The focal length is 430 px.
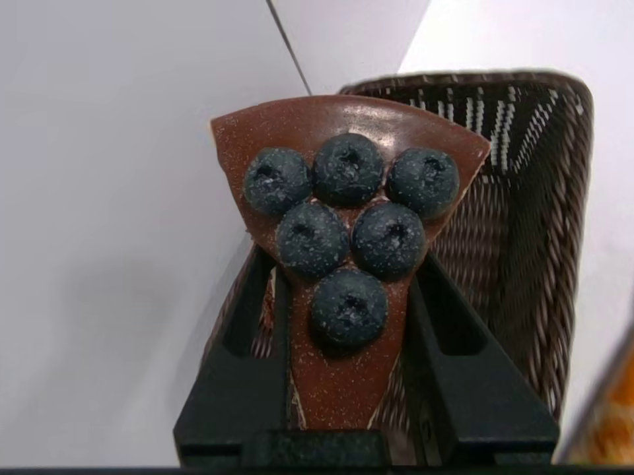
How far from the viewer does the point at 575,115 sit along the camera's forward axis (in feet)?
0.927

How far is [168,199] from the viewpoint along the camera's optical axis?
0.371 m

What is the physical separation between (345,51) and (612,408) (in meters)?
0.396

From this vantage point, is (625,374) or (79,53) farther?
(79,53)

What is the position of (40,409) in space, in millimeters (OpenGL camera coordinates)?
(-207, -129, -307)

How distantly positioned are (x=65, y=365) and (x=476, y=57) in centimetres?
48.8

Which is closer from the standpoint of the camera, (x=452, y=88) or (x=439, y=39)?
(x=452, y=88)

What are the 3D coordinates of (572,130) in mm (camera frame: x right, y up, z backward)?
(163, 69, -278)

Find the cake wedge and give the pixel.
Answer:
(340, 369)

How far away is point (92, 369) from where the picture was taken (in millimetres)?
326

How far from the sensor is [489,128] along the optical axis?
1.127ft

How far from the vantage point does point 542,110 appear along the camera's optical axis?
1.013 feet

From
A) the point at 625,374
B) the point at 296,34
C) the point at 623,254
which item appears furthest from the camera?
the point at 296,34

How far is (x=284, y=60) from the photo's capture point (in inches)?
17.38

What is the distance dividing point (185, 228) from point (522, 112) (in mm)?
288

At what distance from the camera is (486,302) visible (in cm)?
32.4

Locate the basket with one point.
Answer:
(538, 218)

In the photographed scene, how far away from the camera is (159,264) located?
36.1 centimetres

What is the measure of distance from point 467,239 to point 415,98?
0.121 m
